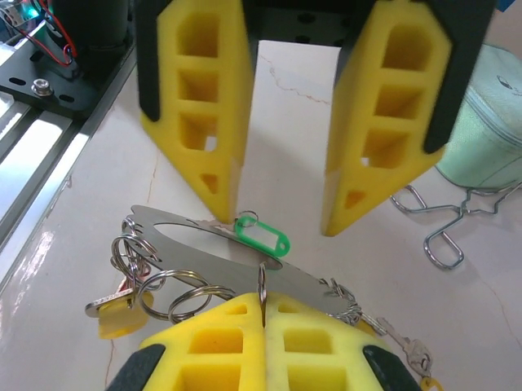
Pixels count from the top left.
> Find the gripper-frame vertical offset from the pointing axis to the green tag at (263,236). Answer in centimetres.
Down: 7.3 centimetres.
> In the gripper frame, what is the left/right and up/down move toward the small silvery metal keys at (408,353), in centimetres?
Right: 11.4 centimetres, down: 14.9 centimetres.
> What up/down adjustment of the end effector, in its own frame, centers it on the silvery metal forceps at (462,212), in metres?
Down: 0.117 metres.
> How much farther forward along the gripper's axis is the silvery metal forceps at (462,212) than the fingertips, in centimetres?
Approx. 26.6 centimetres.
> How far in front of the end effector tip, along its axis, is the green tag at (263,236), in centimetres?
Approx. 14.7 centimetres.
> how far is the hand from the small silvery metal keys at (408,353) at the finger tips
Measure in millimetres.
Approx. 212 millimetres.
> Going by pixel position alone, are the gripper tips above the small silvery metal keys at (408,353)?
Yes.
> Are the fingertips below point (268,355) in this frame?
No.
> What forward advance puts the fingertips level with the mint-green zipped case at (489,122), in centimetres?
Approx. 29.1 centimetres.
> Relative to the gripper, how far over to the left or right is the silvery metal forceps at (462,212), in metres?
Right: 0.240 metres.
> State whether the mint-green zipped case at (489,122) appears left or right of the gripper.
Right.
